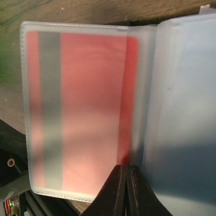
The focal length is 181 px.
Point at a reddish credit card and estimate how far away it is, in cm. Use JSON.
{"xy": [92, 115], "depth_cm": 9.3}
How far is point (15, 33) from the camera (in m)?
0.22
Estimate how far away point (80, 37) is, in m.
0.08
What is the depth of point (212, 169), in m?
0.06
